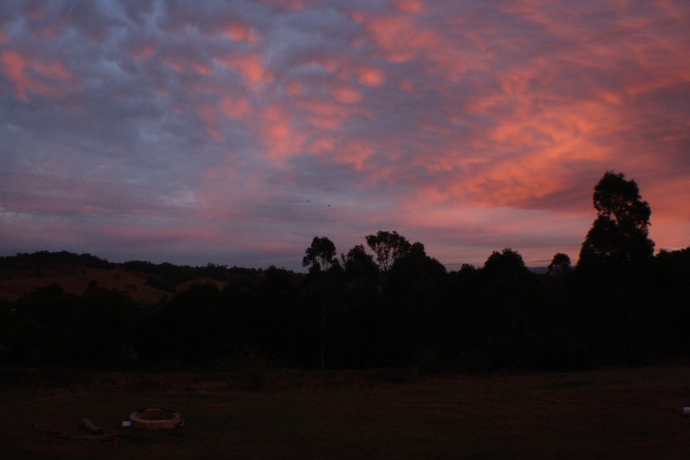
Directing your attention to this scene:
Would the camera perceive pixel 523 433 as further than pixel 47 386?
No

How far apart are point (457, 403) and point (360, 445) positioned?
5876mm

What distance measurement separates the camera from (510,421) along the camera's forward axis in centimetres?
1163

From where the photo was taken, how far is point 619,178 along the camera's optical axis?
93.1 feet

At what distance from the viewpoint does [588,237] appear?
28.9 m

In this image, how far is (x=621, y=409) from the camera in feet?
42.3

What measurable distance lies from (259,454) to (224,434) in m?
1.96

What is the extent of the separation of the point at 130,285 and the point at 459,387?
66191 mm

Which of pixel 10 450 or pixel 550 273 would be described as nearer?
pixel 10 450

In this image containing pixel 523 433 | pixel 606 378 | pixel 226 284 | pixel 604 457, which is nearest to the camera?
pixel 604 457

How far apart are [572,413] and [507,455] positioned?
4.97 m

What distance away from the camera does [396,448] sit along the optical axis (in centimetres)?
905

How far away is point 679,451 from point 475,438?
3261 millimetres

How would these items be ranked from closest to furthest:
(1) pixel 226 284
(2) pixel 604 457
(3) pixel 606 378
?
1. (2) pixel 604 457
2. (3) pixel 606 378
3. (1) pixel 226 284

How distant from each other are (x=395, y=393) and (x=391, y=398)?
4.87 feet

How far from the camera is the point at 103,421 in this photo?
37.7 feet

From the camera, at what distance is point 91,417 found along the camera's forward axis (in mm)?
12039

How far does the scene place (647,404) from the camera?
44.0ft

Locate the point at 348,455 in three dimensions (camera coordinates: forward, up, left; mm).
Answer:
(8562, -3657, -49)

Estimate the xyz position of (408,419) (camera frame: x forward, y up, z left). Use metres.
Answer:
(11.93, -4.29, -1.44)

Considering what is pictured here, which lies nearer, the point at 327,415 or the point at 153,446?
the point at 153,446

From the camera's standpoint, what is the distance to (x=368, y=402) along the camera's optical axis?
589 inches

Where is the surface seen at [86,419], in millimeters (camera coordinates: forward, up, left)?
(10555, -3795, 5161)
